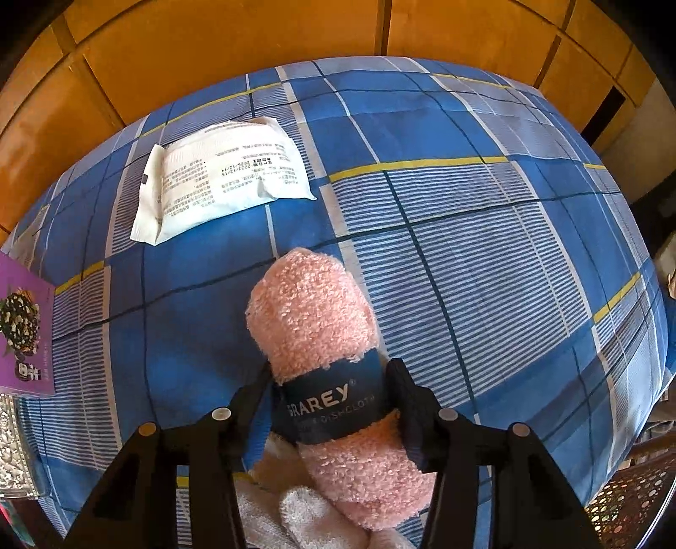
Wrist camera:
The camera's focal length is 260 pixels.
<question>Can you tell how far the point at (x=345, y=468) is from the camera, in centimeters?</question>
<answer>8.0 centimeters</answer>
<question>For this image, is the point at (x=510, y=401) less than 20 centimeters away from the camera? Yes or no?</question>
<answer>yes</answer>
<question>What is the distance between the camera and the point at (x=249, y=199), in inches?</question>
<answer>5.6 inches</answer>
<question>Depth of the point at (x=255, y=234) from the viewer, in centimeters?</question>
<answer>14.6 centimeters</answer>
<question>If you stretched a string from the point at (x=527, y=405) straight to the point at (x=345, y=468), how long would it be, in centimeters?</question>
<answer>11.4 centimeters</answer>
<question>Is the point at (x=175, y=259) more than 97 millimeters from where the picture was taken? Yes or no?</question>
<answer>yes</answer>
